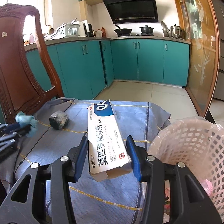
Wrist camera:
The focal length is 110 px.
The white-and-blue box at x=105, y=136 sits 116 mm from the camera.
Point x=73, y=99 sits 481 mm from the camera.
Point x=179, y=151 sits 240 mm from the camera.
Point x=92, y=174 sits 83 mm from the camera.
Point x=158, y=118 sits 356 mm from the camera.
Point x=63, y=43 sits 680 mm from the camera.
